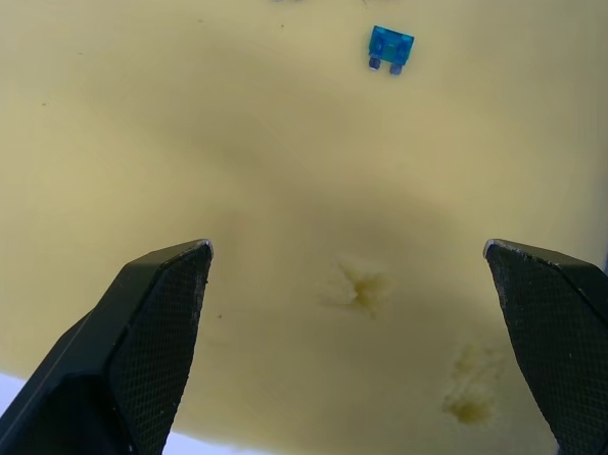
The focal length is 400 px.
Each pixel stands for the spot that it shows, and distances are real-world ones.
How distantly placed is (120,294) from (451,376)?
0.111m

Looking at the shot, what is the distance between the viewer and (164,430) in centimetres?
7.3

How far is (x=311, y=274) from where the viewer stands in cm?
14.1

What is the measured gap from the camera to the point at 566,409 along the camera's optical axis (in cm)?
7.1

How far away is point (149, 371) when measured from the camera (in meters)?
0.068

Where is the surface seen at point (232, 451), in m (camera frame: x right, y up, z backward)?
(-0.022, -0.069, -0.124)

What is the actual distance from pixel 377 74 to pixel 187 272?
124mm

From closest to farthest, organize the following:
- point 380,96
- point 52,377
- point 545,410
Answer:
point 52,377, point 545,410, point 380,96

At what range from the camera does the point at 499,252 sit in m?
0.098

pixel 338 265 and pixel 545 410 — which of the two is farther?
pixel 338 265

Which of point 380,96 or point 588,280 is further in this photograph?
point 380,96

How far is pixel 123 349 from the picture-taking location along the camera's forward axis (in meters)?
0.060

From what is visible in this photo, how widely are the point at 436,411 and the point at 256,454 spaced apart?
0.060 m

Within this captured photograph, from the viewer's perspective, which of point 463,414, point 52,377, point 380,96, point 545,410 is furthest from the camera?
point 380,96

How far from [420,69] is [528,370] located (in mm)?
131

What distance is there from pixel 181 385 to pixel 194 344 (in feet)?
0.033

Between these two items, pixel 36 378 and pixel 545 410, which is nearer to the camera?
pixel 36 378

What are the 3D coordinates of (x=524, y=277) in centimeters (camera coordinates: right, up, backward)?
(4.8, -1.1, -8.6)

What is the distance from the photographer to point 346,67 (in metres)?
0.169

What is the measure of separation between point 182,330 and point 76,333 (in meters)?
0.023

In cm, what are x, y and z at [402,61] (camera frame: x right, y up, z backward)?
(4.1, 7.0, -16.5)

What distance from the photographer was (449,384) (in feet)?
0.438

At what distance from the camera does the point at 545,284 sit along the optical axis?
3.09 inches
